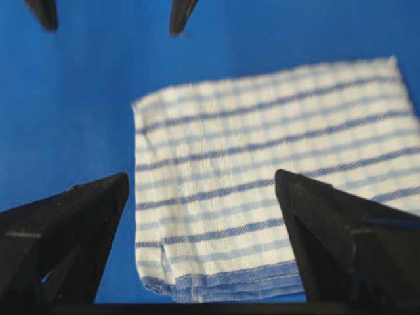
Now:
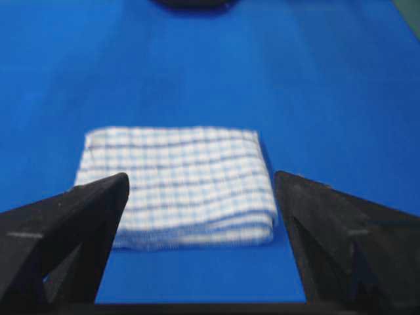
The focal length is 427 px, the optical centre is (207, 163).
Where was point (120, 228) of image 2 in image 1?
[215, 271]
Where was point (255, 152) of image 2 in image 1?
[403, 105]
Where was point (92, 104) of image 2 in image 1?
[129, 36]
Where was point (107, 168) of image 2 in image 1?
[175, 160]
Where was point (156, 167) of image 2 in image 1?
[246, 147]
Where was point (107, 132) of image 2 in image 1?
[163, 96]
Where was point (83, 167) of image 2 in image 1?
[138, 162]
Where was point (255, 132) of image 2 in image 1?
[392, 61]
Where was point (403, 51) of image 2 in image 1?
out of view
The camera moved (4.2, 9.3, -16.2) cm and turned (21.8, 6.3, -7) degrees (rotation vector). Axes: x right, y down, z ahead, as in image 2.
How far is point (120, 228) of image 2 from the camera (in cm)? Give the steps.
Match in image 1: (215, 271)
Lens distortion: small
Corrected for the turn = (215, 271) rotated by (-21.8, -6.3, 7) degrees = (137, 471)
Parallax in y = 471 - 228 = 243 px
Pixels from centre = 471 - 163 = 308 px
Depth = (focal length × move down - pixels from centre × move ahead) / parallax = (427 × 9.3 - 308 × (-16.2)) / 243 = (3971.1 - (-4989.6)) / 243 = 8960.7 / 243 = 36.9 cm
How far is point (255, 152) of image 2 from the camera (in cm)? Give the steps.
Match in image 1: (403, 105)
Lens distortion: small
Corrected for the turn = (403, 105) rotated by (-21.8, -6.3, 7) degrees = (349, 290)
Parallax in y = 290 - 152 = 138 px
Pixels from centre = 290 - 163 = 127 px
Depth = (focal length × move down - pixels from centre × move ahead) / parallax = (427 × 9.3 - 127 × (-16.2)) / 138 = (3971.1 - (-2057.4)) / 138 = 6028.5 / 138 = 43.7 cm
